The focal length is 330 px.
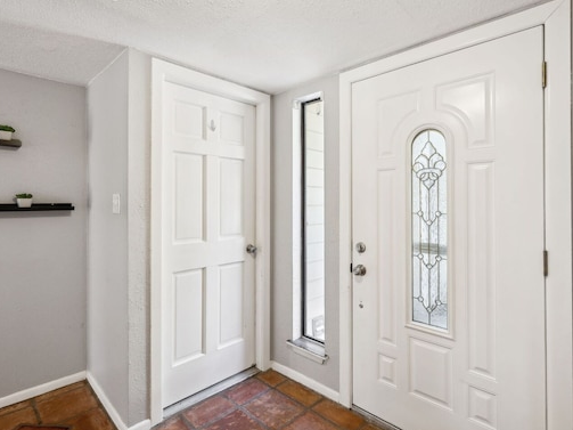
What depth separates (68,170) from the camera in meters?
2.22

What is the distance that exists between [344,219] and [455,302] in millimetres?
727

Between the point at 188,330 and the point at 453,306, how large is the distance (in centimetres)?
157

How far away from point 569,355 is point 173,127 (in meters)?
2.23

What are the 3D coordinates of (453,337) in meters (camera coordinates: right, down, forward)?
(0.83, 0.60, 1.70)

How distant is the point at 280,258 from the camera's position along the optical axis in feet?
8.19

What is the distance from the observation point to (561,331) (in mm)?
1427

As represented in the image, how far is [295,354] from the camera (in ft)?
7.94

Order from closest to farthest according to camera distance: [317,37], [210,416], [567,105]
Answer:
1. [567,105]
2. [317,37]
3. [210,416]

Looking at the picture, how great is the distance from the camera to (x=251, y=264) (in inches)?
98.5

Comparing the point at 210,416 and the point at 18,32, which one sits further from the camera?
the point at 210,416

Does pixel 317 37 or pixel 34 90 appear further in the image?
pixel 34 90

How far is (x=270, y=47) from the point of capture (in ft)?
5.78

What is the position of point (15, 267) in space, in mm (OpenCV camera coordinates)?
(-1757, 338, 2032)

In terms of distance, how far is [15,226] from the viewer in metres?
2.03

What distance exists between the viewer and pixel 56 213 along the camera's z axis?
218cm

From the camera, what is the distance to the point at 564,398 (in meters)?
1.43

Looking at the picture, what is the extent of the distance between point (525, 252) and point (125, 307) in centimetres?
200

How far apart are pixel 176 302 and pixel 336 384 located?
1165 mm

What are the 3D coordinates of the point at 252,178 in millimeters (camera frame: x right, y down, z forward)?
(-266, -279, 2472)

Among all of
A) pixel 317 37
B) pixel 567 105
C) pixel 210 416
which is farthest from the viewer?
pixel 210 416

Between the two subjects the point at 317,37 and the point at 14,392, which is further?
the point at 14,392

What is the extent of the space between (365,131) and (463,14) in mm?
696
